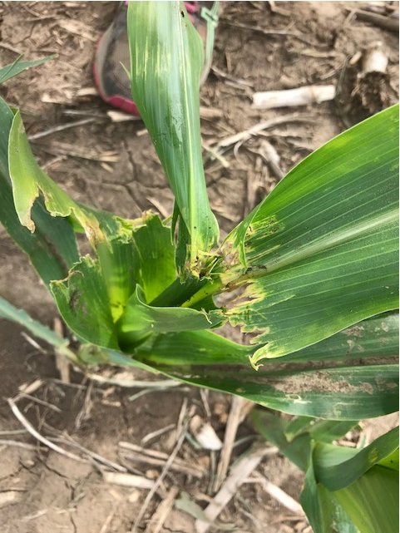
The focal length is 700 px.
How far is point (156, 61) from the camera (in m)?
0.440
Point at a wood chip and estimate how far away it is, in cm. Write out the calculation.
Position in the image: (293, 96)
Endpoints: (253, 101), (335, 91)
Apparent size = √((335 − 253)² + (101 − 91)²) = 83 px
Actual size ≈ 9.2 cm
Depth = focal length × actual size ÷ apparent size = 700 × 9.2 ÷ 83 = 77.6 cm
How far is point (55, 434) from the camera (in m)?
0.624
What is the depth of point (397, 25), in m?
0.824
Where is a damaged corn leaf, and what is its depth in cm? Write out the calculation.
Position in the image: (45, 185)
Endpoints: (8, 144), (93, 247)
Apparent size = √((93 − 8)² + (247 − 144)²) = 134 px
Actual size ≈ 8.3 cm
Depth = focal length × actual size ÷ apparent size = 700 × 8.3 ÷ 134 = 43.4 cm
